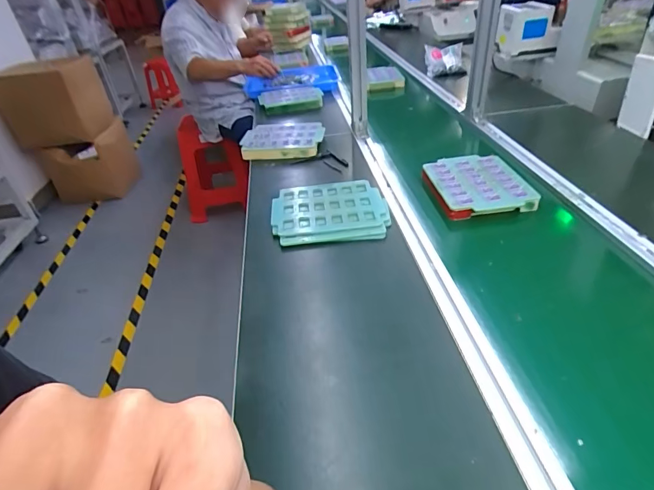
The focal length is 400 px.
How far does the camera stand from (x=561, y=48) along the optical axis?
1372mm

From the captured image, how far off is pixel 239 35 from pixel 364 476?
213.5cm

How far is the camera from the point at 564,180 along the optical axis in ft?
2.728

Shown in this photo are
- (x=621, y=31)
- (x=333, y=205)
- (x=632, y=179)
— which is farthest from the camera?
(x=621, y=31)

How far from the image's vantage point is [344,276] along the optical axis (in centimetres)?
65.9

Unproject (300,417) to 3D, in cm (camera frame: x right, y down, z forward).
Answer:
(-3.1, 20.2, 46.2)

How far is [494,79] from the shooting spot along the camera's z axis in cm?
145.6

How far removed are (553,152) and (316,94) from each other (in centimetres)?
75.5

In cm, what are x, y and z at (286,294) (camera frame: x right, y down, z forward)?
(-6.4, 7.9, 62.9)

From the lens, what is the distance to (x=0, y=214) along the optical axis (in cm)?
207.0

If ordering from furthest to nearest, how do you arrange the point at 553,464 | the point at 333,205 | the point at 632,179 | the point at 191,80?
the point at 191,80 > the point at 632,179 > the point at 333,205 > the point at 553,464

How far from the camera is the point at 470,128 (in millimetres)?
1153

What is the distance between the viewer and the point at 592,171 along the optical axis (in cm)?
104.5

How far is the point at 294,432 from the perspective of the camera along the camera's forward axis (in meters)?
0.450

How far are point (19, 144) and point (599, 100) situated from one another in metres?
2.701

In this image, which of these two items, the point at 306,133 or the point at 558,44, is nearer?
the point at 306,133

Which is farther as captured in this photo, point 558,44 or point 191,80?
point 191,80

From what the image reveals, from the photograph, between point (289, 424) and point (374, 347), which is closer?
point (289, 424)

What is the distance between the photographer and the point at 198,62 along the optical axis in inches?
60.85

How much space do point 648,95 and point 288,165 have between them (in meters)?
0.885

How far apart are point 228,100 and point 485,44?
1147 mm

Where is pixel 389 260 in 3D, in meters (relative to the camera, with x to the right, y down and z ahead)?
(0.108, 0.028, 0.681)

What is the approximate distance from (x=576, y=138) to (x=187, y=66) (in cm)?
138.0
